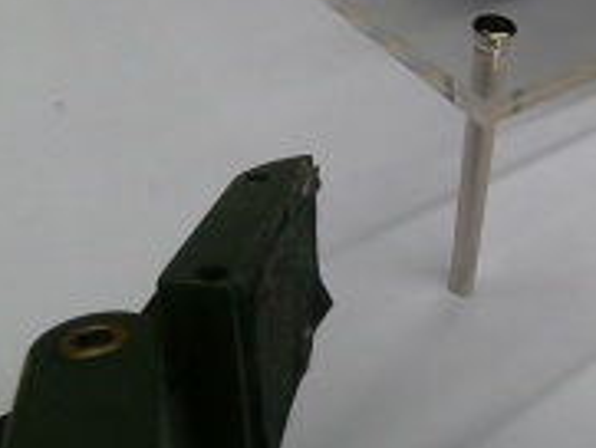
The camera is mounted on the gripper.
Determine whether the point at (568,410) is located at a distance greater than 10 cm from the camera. yes
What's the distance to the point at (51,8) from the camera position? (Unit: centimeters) 21.7 cm
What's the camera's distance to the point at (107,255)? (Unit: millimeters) 167 mm
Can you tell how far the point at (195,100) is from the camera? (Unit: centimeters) 19.9 cm
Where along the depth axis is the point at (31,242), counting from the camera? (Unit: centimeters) 16.8 cm
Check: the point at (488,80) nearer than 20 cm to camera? yes
